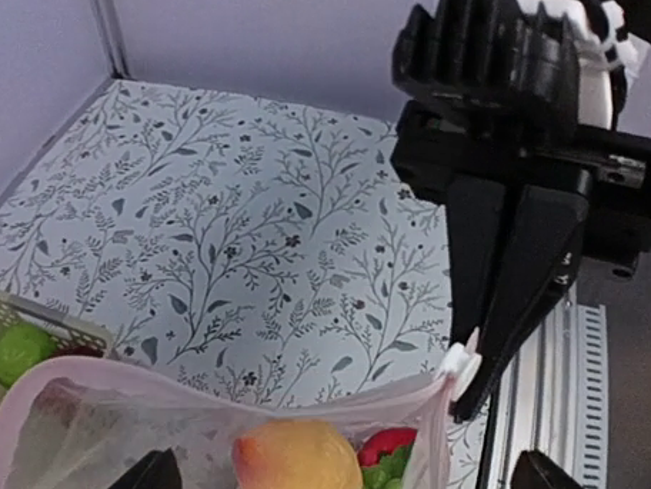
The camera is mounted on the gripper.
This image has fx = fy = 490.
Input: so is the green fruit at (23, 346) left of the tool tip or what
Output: Yes.
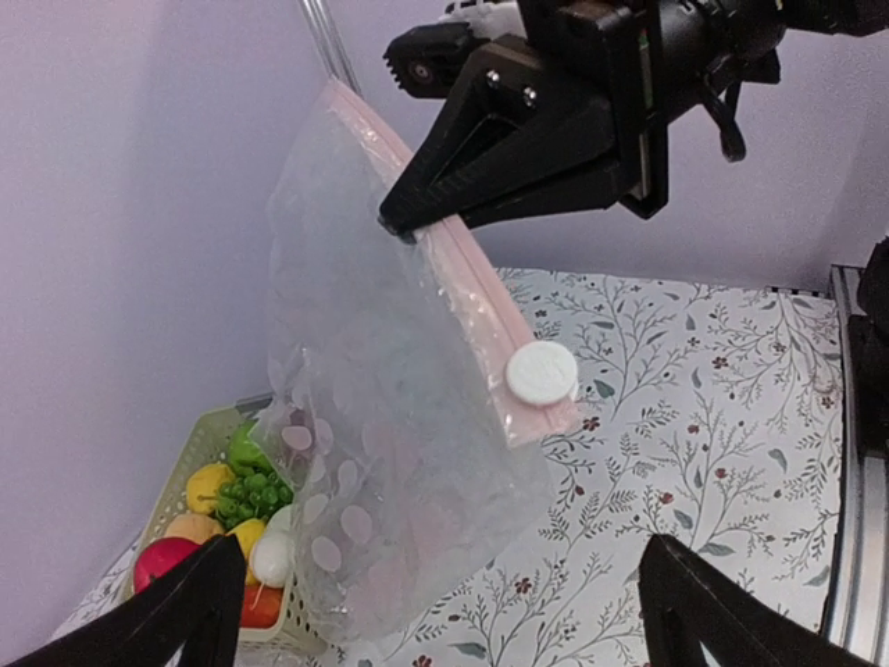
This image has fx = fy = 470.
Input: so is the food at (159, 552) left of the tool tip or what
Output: Yes.
